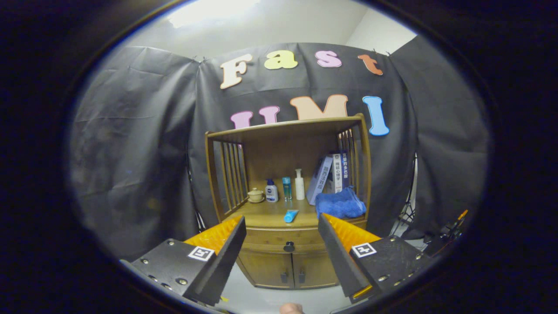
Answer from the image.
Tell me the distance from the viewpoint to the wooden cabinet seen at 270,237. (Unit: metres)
approximately 0.434 m

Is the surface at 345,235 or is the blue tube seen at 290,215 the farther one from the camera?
the blue tube seen at 290,215

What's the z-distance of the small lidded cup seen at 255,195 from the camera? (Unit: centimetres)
approximately 71.6 cm

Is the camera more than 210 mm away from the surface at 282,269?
yes

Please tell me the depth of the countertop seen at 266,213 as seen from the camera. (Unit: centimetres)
approximately 57.1 cm

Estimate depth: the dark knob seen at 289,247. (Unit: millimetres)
approximately 408 mm

